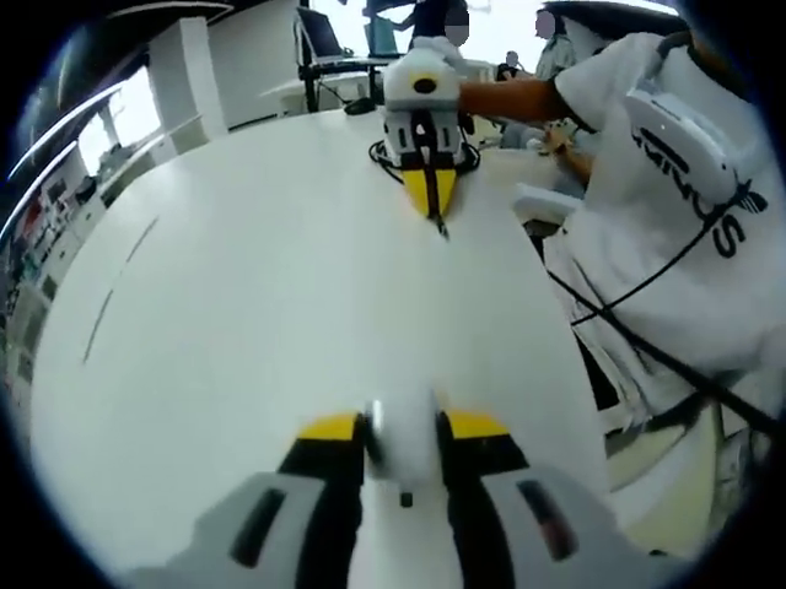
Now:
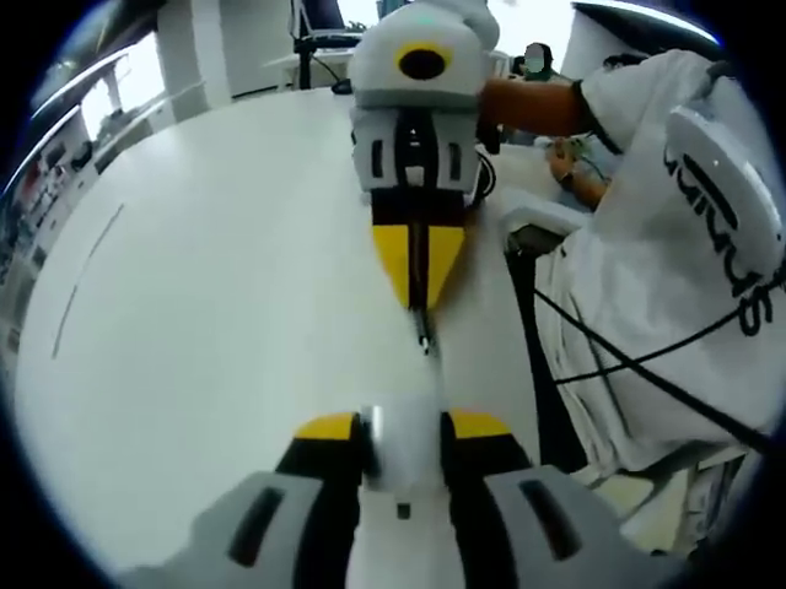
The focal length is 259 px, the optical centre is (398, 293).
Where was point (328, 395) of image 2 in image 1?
[415, 325]
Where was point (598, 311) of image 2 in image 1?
[601, 270]
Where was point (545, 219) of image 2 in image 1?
[546, 207]
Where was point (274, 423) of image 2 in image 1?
[371, 355]
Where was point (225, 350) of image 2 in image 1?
[315, 307]
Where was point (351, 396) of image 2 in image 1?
[433, 323]
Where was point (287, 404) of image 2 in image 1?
[382, 337]
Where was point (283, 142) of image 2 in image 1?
[318, 156]
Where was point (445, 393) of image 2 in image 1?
[500, 315]
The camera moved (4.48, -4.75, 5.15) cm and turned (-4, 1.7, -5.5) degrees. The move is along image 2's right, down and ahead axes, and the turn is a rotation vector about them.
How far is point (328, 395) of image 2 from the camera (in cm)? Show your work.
Match in image 1: (415, 325)
Lens distortion: too large to triangulate
Estimated depth ~ 13.6 cm
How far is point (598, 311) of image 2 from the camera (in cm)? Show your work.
Match in image 1: (601, 270)
Lens distortion: too large to triangulate
Estimated depth ~ 23.7 cm
